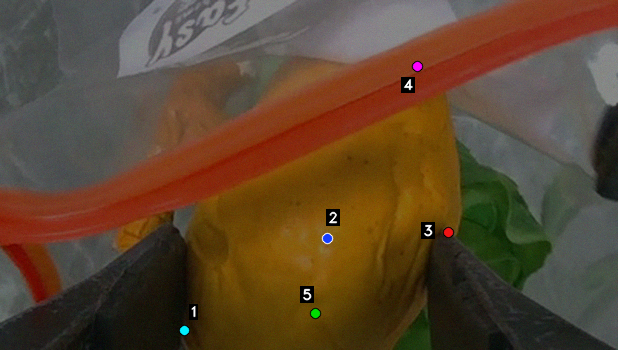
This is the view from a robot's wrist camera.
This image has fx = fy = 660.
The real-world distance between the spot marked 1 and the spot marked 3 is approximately 0.06 m.
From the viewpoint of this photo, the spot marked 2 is 0.13 m away.
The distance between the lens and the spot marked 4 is 0.10 m.
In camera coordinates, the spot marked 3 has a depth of 0.14 m.
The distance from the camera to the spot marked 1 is 0.14 m.
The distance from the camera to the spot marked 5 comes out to 0.13 m.
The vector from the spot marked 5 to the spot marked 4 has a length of 0.05 m.
